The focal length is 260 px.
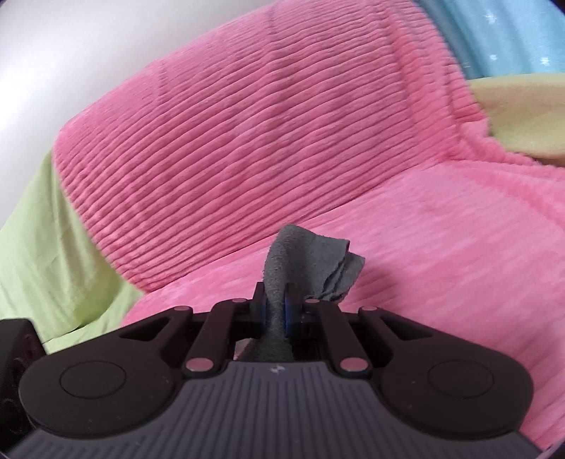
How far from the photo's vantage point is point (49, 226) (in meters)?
0.482

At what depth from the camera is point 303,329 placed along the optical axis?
0.094 meters

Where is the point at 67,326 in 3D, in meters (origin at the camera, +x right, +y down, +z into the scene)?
(-0.640, 0.297, 0.574)

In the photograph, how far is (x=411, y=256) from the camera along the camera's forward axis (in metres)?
0.272

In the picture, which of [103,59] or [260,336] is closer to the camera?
[260,336]

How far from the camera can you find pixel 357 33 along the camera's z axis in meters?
0.383

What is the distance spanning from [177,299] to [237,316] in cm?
38.7

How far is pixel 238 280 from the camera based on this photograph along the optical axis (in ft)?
1.298

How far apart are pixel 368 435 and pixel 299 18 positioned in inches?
22.24

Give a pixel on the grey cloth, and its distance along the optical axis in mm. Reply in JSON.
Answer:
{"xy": [310, 268], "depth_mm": 163}

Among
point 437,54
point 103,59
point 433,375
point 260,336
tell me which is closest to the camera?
point 433,375

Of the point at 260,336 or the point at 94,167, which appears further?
the point at 94,167

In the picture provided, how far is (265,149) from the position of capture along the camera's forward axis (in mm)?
442

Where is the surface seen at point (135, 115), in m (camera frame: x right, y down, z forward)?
(-0.262, -0.213, 0.406)

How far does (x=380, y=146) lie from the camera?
45.2 centimetres

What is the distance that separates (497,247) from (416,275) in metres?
0.099

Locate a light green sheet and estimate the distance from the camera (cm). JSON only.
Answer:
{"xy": [52, 254], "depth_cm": 50.5}

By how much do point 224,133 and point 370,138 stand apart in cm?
26.8

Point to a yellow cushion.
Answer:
[522,109]

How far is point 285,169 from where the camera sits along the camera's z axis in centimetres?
45.6
